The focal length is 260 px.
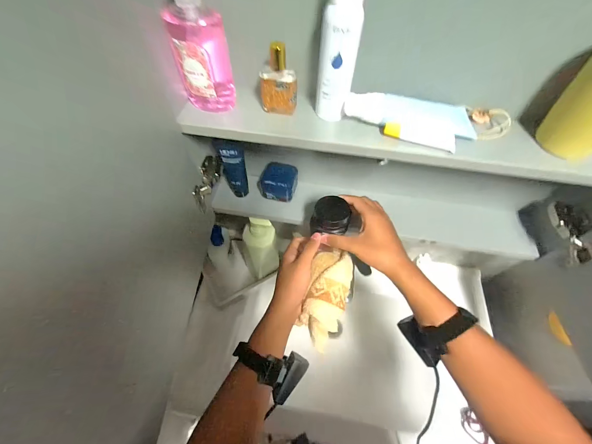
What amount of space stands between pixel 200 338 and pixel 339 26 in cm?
71.8

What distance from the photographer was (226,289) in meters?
0.729

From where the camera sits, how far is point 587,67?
29.4 cm

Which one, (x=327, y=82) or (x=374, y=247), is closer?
(x=327, y=82)

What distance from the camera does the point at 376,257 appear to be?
1.290 feet

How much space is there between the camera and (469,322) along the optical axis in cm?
32.9

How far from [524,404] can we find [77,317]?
0.491 m

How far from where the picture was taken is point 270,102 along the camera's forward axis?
1.187 ft

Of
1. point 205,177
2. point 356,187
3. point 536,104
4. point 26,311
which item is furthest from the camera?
point 356,187

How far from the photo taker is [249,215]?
1.892ft

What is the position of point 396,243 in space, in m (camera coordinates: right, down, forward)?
(0.154, 0.033, 0.400)

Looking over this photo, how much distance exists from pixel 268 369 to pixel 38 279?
281 millimetres

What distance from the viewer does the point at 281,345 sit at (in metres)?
0.390

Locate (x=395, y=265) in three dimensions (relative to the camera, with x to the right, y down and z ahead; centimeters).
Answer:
(14.5, 6.3, 37.9)

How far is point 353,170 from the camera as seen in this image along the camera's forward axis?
631 millimetres

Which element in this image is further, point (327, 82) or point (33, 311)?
point (327, 82)

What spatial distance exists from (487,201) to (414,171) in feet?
0.515

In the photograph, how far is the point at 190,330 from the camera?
2.215ft

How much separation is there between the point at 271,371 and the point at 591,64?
53.6 cm

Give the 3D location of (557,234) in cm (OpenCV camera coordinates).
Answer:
(44.5, 2.0, 44.3)

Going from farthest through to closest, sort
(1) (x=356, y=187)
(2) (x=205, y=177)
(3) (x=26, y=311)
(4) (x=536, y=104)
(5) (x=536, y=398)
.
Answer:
(1) (x=356, y=187), (2) (x=205, y=177), (4) (x=536, y=104), (5) (x=536, y=398), (3) (x=26, y=311)

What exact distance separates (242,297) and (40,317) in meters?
0.525

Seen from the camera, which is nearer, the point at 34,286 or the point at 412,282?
the point at 34,286
